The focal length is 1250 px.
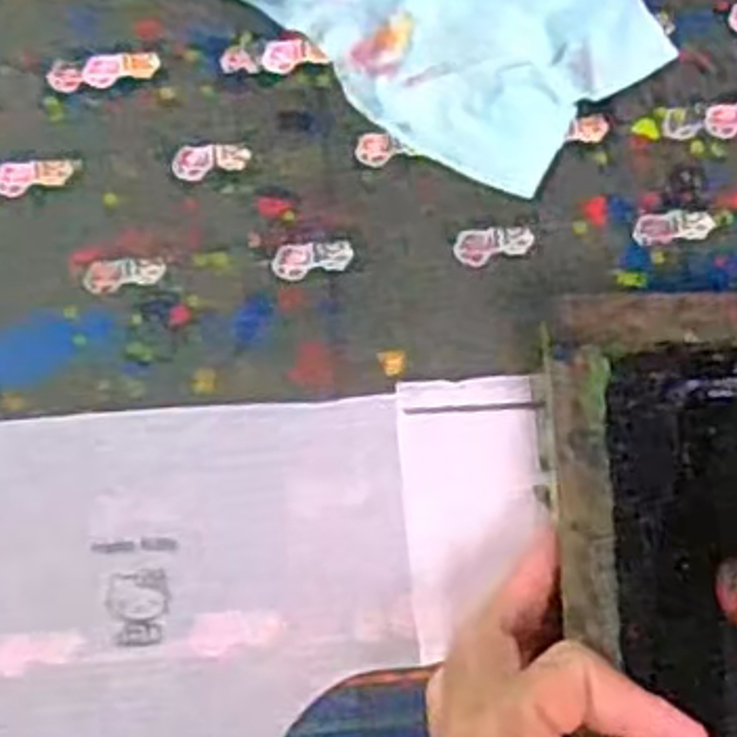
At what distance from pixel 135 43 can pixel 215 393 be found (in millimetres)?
174

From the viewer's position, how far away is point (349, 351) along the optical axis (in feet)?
1.678

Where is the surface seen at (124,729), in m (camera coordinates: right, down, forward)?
(-0.090, 0.133, 0.465)

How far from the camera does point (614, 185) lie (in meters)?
0.531

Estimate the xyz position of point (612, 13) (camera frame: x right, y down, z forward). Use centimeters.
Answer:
(10.9, -15.9, 55.4)

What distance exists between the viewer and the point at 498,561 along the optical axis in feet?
1.565

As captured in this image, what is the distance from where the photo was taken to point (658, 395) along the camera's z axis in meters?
0.492

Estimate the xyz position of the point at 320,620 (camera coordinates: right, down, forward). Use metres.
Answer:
(-0.018, 0.096, 0.473)

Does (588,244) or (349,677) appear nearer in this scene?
(349,677)

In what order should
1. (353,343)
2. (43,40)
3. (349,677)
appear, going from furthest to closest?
(43,40) > (353,343) > (349,677)

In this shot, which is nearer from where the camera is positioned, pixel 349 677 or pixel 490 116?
pixel 349 677

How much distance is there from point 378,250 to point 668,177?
0.424 ft

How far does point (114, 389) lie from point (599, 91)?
244mm

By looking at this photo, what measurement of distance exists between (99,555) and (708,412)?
0.246m

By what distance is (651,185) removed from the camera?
0.530 m

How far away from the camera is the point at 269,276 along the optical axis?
525 mm

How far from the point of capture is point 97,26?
57.5 centimetres

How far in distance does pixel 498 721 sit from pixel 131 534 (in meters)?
0.180

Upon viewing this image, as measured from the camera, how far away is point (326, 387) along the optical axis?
50.8 cm

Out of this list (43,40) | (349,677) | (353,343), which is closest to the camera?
(349,677)

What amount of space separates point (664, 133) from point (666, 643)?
0.719 feet

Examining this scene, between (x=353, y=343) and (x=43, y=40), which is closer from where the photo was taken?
(x=353, y=343)

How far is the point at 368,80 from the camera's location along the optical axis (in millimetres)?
550
